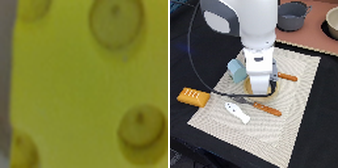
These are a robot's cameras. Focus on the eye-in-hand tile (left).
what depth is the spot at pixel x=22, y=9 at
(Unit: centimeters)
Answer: 6.2 cm
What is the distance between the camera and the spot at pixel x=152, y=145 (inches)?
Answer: 2.7 in
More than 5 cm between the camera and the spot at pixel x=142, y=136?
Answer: yes
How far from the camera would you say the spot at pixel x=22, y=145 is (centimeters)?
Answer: 6.5 cm
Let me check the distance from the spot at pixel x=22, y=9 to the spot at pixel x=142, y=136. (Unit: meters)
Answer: 0.031 m
